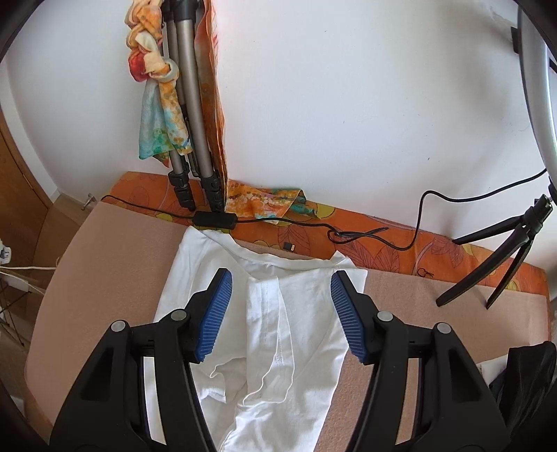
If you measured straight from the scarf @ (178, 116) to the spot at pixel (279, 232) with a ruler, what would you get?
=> 19.7 centimetres.
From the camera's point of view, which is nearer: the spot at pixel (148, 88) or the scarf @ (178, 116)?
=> The spot at pixel (148, 88).
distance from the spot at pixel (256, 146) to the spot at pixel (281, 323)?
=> 22.3 centimetres.
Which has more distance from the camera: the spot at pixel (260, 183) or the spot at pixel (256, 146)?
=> The spot at pixel (260, 183).
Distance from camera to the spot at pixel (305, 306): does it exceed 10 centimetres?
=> Yes.
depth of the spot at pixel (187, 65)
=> 15.4 centimetres.
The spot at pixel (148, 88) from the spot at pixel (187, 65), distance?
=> 4.5 centimetres.
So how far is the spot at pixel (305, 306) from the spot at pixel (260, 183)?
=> 19.6 centimetres.
